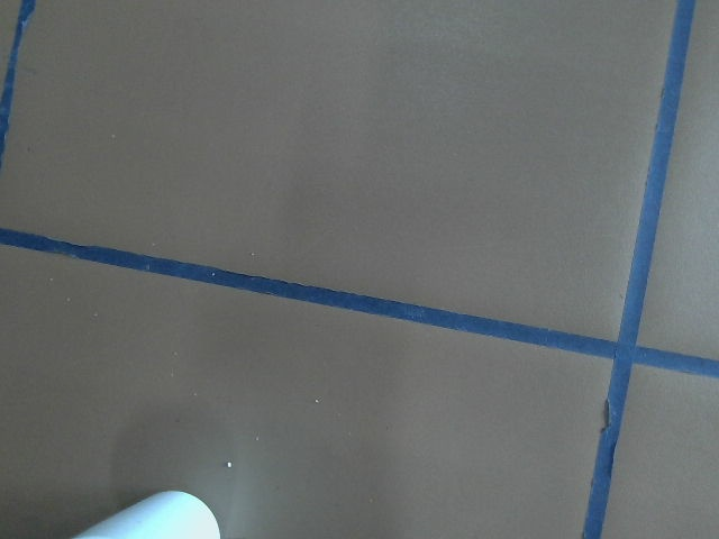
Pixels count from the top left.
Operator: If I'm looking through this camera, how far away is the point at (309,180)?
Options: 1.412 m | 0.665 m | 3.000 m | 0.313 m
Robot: 0.313 m
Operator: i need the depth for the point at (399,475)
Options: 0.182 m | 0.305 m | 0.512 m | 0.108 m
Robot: 0.305 m
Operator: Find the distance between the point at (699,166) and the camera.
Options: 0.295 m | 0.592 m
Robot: 0.295 m
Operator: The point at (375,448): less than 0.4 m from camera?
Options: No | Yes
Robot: Yes
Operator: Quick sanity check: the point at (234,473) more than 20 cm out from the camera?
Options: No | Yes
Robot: Yes
